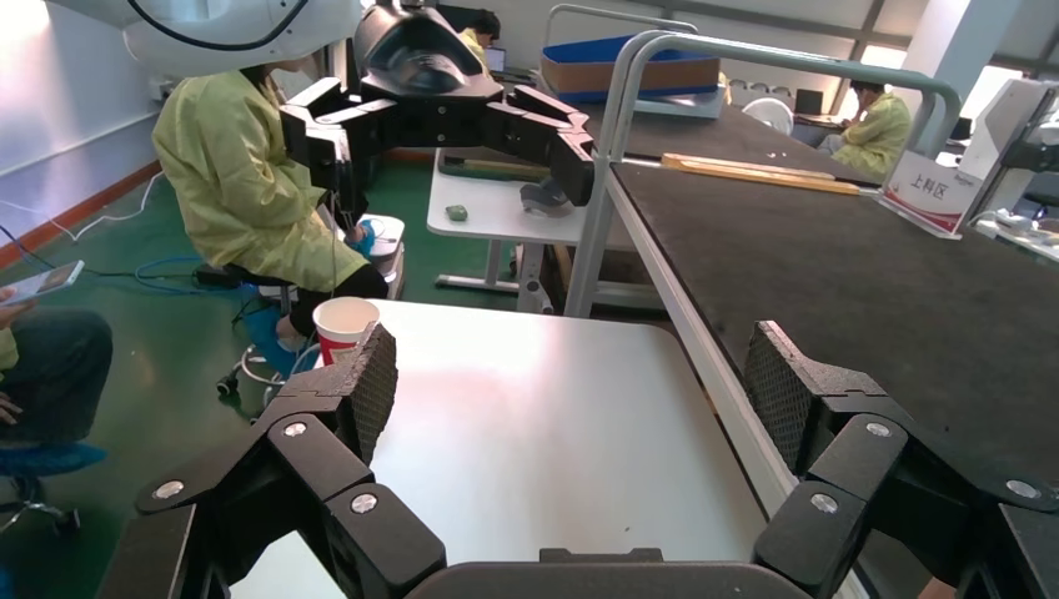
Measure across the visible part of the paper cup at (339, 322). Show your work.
Actual size ≈ 8.2 cm
Edge pixels: (319, 341), (365, 301)
Apparent size = √((365 − 319)² + (341 − 301)²) = 61 px
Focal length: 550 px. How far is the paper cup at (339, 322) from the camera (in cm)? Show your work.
Depth = focal length × actual size / apparent size = 550 × 8.2 / 61 = 73.9 cm
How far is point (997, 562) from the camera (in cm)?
7.9
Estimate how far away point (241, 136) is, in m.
1.431
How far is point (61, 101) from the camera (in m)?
2.581
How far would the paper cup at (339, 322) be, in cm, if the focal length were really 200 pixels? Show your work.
Depth = focal length × actual size / apparent size = 200 × 8.2 / 61 = 26.9 cm
